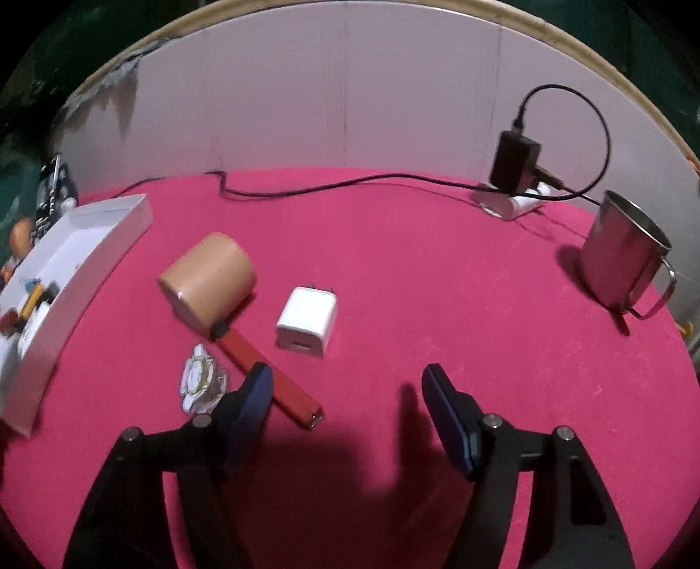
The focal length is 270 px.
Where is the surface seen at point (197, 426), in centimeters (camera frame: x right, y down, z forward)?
(-4.6, 4.0, 6.7)

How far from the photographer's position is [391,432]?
12.1 cm

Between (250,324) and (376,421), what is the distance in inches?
3.90

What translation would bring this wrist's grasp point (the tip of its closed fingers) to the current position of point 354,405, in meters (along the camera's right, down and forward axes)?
(0.003, 0.021, 0.002)

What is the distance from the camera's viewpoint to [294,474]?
0.106 m

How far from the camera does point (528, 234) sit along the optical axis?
9.49 inches

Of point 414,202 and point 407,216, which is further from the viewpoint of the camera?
point 414,202

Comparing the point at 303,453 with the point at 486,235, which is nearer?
the point at 303,453

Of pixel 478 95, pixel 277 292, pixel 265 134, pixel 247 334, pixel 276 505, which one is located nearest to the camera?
pixel 276 505

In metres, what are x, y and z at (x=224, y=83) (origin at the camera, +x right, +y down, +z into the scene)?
(-0.170, -0.295, 0.259)

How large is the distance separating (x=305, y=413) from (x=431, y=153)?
1.142 ft

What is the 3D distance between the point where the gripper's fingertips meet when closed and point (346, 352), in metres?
0.025

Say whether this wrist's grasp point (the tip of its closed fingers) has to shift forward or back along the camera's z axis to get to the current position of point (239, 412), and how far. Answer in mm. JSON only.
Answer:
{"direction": "back", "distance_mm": 51}

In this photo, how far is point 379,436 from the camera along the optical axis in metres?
0.120

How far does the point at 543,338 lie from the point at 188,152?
0.512 m

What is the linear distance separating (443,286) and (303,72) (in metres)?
0.312

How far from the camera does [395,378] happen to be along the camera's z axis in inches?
5.58

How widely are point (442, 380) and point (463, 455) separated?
3.6 cm

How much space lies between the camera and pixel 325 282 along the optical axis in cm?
19.3

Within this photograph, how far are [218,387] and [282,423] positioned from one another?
0.040 m

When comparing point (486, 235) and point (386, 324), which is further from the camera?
point (486, 235)

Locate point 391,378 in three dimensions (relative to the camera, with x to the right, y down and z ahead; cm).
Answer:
(2.4, 4.6, 14.2)

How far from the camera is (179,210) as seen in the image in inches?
11.20

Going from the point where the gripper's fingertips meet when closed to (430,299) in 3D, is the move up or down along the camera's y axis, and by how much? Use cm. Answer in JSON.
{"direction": "up", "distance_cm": 3.4}

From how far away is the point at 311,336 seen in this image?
13.7 cm

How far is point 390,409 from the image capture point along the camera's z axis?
130 mm

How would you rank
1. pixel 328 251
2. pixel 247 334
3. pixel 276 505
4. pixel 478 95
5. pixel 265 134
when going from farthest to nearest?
pixel 265 134, pixel 478 95, pixel 328 251, pixel 247 334, pixel 276 505
